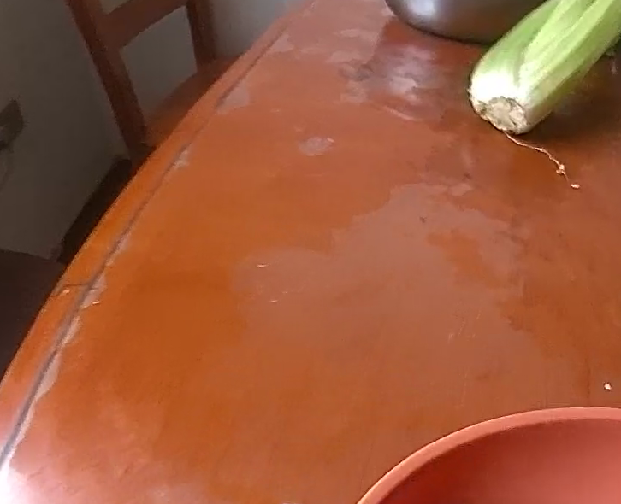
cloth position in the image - cloth not visible
estimated depth of the spot at (405, 157) - 265 mm
less depth (the spot at (190, 346) vs the spot at (15, 166)) - the spot at (190, 346)
